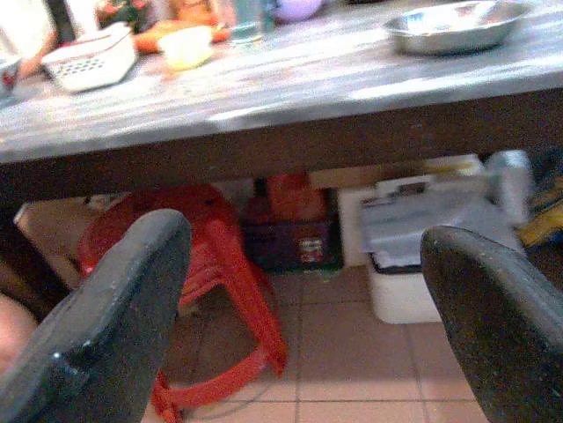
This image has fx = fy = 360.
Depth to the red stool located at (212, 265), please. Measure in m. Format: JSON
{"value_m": 0.690}
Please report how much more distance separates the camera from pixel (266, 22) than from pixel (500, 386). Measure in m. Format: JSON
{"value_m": 0.646}
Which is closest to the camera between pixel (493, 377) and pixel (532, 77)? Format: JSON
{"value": "pixel (493, 377)"}
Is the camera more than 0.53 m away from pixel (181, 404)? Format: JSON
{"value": true}
